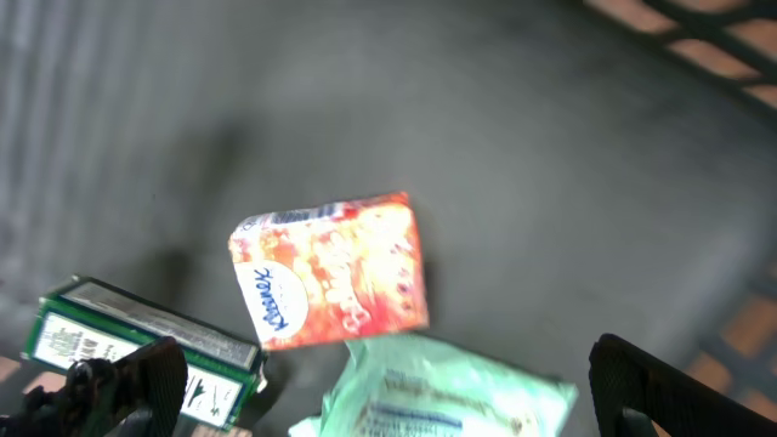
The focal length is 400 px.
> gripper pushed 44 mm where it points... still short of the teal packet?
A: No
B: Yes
B
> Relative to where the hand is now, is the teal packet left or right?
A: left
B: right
B
